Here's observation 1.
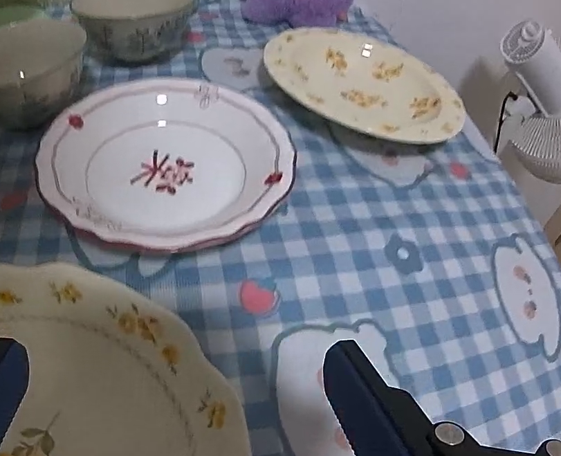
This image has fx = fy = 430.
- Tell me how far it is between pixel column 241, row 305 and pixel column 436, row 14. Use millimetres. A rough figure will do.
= 662
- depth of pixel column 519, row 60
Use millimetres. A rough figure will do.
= 565
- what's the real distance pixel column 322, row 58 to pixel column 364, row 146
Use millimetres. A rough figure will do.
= 131
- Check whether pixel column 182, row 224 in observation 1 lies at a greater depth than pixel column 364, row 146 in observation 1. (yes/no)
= no
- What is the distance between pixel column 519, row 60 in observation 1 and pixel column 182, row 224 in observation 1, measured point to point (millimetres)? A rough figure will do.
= 601
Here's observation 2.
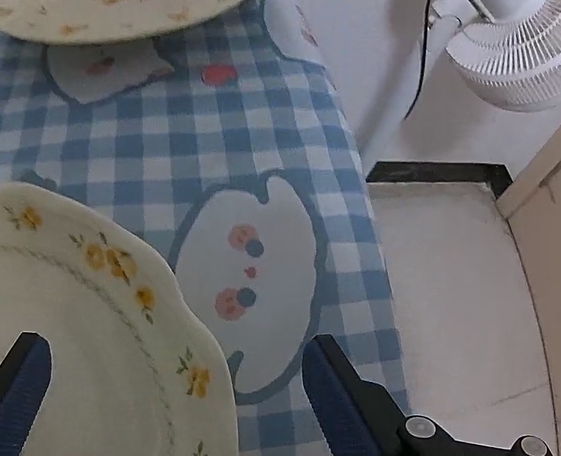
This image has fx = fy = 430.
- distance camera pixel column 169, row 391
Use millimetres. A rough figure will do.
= 143
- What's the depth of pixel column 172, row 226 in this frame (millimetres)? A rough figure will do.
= 197
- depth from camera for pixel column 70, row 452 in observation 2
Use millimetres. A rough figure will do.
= 133
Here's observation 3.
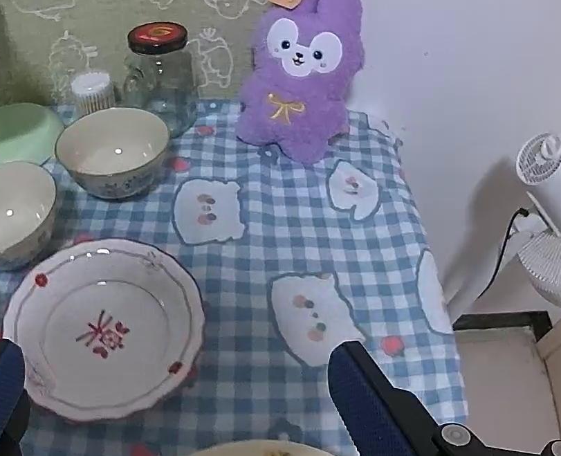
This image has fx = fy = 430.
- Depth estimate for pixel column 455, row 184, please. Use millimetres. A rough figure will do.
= 771
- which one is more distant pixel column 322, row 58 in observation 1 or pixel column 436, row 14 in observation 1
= pixel column 436, row 14 in observation 1
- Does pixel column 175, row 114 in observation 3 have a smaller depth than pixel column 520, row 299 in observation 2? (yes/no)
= yes
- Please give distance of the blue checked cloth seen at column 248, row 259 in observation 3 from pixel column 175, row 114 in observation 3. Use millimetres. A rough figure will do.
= 219
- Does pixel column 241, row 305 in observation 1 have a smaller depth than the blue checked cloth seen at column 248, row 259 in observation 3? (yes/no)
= yes
